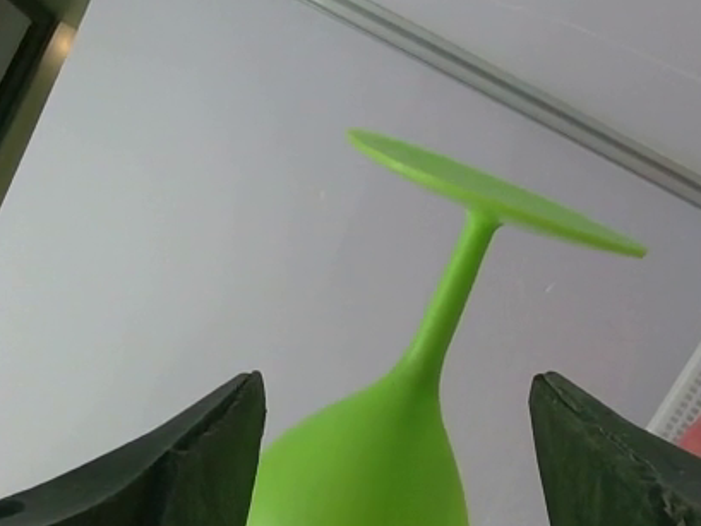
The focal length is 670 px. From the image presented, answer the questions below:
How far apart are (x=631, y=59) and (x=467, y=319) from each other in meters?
0.358

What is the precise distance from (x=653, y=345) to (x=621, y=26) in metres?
0.425

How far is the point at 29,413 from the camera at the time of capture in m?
0.845

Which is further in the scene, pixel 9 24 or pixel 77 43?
pixel 9 24

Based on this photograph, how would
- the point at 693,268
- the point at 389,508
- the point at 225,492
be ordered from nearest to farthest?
the point at 225,492, the point at 389,508, the point at 693,268

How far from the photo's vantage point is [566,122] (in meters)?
0.810

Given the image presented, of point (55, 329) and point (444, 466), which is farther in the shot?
point (55, 329)

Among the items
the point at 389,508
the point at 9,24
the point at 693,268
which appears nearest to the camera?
the point at 389,508

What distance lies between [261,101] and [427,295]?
1.028 ft

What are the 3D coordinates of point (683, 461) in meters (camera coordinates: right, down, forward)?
(0.046, 0.027, 0.088)

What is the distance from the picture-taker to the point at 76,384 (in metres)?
0.844

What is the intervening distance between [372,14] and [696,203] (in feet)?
1.517

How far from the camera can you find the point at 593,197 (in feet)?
2.723

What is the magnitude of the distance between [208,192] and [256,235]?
3.08 inches

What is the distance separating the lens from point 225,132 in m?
0.843

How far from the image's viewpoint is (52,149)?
2.781ft

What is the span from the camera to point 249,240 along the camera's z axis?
0.840 metres

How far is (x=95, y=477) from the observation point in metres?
0.088

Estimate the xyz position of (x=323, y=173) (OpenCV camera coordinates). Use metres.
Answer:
(-0.032, -0.109, 0.839)

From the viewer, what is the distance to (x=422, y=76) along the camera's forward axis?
2.750ft

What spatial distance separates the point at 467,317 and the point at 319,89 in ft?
1.100

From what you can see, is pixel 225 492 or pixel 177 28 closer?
pixel 225 492

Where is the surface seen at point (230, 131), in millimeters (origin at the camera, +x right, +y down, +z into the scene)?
(-145, -160, 843)
